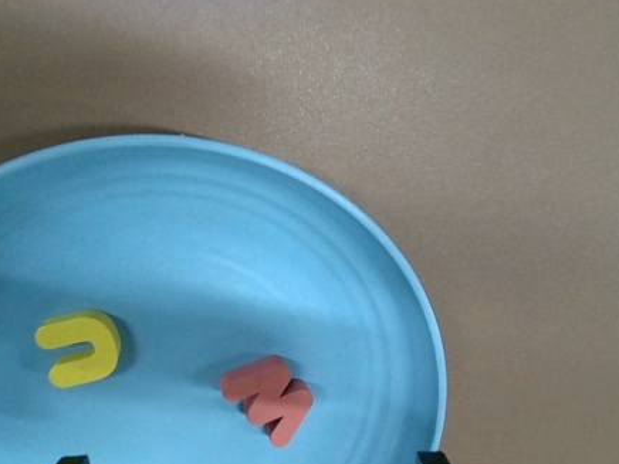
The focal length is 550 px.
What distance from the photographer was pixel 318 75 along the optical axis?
182 millimetres

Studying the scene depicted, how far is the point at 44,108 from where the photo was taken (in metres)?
0.167

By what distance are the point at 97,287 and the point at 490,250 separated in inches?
5.65

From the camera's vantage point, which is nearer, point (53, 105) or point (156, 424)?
point (53, 105)

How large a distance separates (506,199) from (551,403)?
97 mm

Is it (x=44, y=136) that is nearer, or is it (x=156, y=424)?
(x=44, y=136)

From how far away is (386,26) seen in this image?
183 millimetres

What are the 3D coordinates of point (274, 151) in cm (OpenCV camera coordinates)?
(-1.2, -2.7, 18.5)

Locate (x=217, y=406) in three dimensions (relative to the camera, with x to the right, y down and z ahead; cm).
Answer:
(-3.4, 6.5, 19.9)

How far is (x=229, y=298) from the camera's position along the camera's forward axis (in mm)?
190

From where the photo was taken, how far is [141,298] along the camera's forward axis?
0.601 ft

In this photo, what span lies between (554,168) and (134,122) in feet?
0.497

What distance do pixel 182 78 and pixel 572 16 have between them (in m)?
0.136

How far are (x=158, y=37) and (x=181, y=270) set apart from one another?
74mm

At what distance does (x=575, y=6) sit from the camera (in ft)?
0.641

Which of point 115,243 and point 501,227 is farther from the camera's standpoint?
point 501,227

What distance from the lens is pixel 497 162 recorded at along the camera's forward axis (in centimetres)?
20.4

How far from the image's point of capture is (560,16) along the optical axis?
195mm

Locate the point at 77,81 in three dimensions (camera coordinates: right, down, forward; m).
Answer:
(-0.071, -0.046, 0.167)

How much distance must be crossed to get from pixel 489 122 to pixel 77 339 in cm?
15.9

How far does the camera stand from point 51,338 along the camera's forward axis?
0.172 meters
